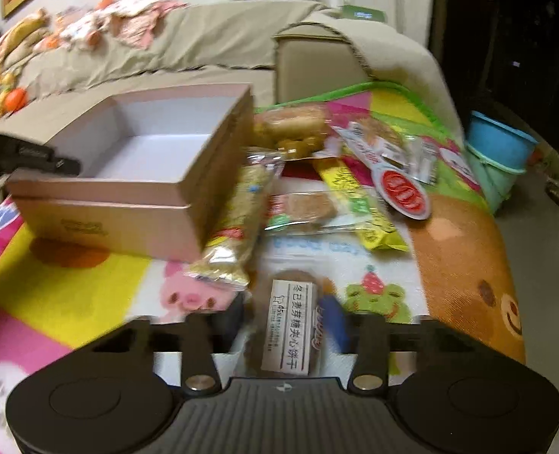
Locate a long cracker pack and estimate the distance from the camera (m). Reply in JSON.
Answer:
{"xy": [235, 219], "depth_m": 0.184}

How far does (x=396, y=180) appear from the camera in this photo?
0.226m

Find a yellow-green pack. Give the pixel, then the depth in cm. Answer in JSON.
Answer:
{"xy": [360, 203], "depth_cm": 20.4}

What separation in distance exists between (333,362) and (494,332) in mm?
119

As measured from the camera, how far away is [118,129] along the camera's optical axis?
0.316 metres

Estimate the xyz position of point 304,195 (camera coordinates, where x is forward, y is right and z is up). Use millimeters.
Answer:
(212, 19, 23)

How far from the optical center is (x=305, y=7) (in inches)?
29.97

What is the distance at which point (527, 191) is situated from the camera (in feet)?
4.032

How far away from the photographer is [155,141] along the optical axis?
31.5 centimetres

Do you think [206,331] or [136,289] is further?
[136,289]

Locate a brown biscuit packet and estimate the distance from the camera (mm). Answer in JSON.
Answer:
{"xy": [292, 325], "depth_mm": 146}

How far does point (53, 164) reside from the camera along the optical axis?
0.194m

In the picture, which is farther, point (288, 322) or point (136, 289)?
point (136, 289)

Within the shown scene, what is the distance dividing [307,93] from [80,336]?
419mm

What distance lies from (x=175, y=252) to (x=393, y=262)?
15.3 cm

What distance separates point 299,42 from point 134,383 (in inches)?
17.35

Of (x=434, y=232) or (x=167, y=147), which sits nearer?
(x=434, y=232)

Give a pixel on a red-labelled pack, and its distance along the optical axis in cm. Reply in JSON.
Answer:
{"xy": [402, 192], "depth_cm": 22.0}

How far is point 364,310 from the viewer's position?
0.545ft

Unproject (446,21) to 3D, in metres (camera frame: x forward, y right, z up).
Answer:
(0.488, 0.426, 0.533)

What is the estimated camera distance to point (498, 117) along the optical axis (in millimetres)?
1932
